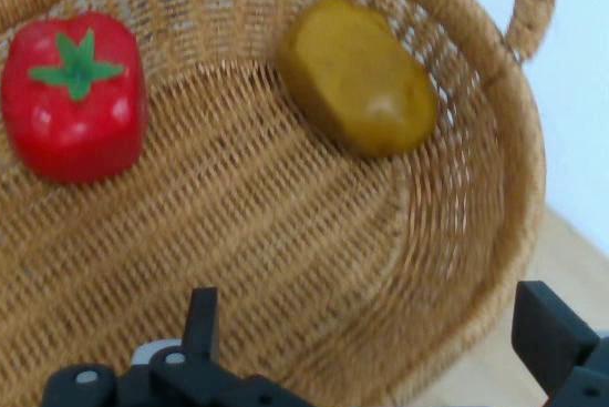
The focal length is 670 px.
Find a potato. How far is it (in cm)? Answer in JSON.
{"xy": [361, 77], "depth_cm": 32.8}
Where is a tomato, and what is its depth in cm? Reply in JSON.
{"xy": [74, 95], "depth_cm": 30.4}
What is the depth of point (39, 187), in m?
0.353
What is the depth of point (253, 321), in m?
0.329
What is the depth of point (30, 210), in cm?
34.8
